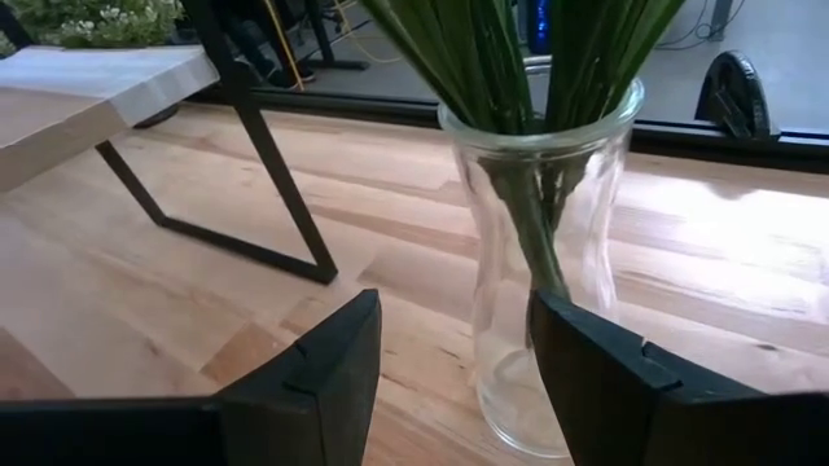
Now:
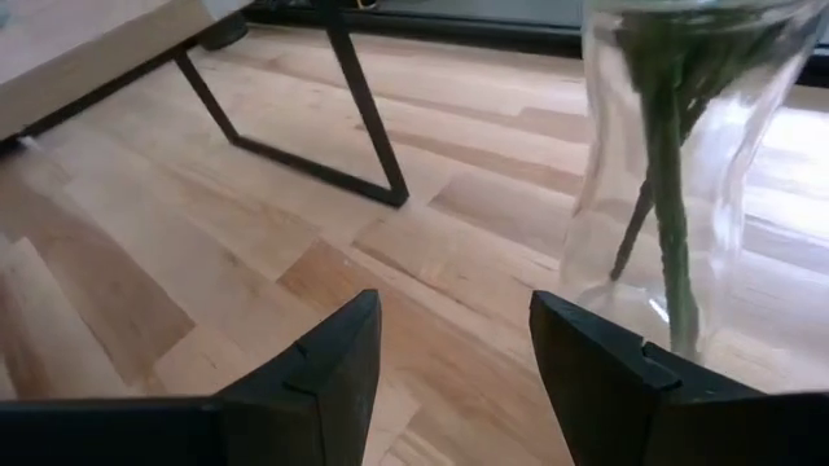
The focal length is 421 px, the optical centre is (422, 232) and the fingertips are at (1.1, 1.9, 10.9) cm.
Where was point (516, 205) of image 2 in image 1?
[438, 275]
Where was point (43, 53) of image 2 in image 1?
out of view
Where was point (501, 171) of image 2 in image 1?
[425, 243]
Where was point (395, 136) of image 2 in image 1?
[322, 212]
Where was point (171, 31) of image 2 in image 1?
[84, 139]
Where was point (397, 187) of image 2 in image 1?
[323, 263]
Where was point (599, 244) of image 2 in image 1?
[507, 314]
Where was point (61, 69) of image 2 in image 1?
out of view
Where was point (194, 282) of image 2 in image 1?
[109, 379]
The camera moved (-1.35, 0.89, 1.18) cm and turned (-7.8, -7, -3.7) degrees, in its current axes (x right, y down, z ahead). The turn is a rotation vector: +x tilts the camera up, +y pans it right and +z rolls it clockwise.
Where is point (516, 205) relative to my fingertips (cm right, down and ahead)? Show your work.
In image 1: (438, 275)
Lens distortion: small
With the camera's turn undone = (438, 275) rotated by (7.8, 7, 3.7) degrees = (489, 220)
Parallax in x = 489 - 516 = -27 px
Pixels from centre = 489 - 422 = 67 px
Depth = (focal length * move right - pixels from centre * move ahead) / parallax = (421 * (-1.35) - 67 * 1.18) / (-27) = (-568.35 - 79.06) / (-27) = -647.41 / (-27) = 24.0 cm
Right of the camera = (x - centre x) * depth / focal length = (516 - 422) * 24.0 / 421 = 5.4 cm
Down from the camera = (y - centre y) * depth / focal length = (205 - 232) * 24.0 / 421 = -1.5 cm
Offset = (right, down, depth) - fingertips = (5.4, -1.5, 24.0) - (1.1, 1.9, 10.9) = (4.3, -3.4, 13.1) cm
Would the fingertips close on that exact spot? no
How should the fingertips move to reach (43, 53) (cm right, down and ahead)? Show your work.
In image 1: out of view, so can't triangulate
Depth ≈ 12.3 cm
Right of the camera = (x - centre x) * depth / focal length = (43 - 422) * 12.3 / 421 = -11.1 cm
Down from the camera = (y - centre y) * depth / focal length = (53 - 232) * 12.3 / 421 = -5.2 cm
Offset = (right, down, depth) - fingertips = (-11.1, -5.2, 12.3) - (1.1, 1.9, 10.9) = (-12.2, -7.1, 1.4) cm
Would the fingertips close on that exact spot? no
